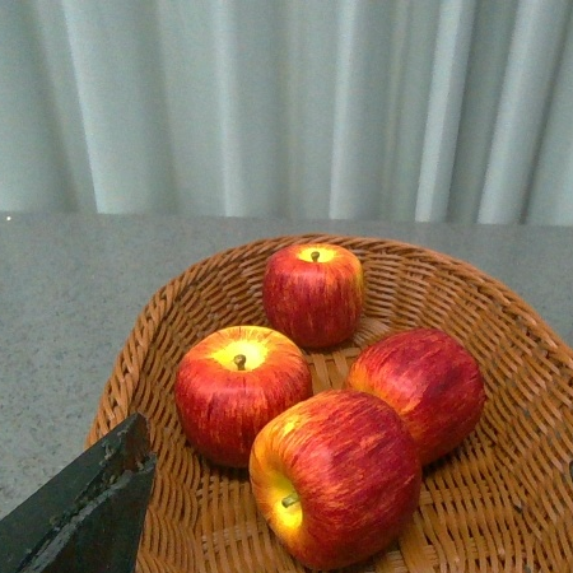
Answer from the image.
Please work out how wide the plain red apple seen at (335, 467) is. [inches]
To fit around the plain red apple seen at (335, 467), the fingers should spread 2.8 in.
How far apart, point to point, are the brown wicker basket seen at (495, 537) and the plain red apple seen at (335, 467)? [inches]
The estimated distance from the plain red apple seen at (335, 467) to the brown wicker basket seen at (495, 537) is 3.9 in.
Could you figure out which of the plain red apple seen at (335, 467) and the brown wicker basket seen at (495, 537) is farther away?
When the plain red apple seen at (335, 467) and the brown wicker basket seen at (495, 537) are compared by camera distance, the farther is the brown wicker basket.
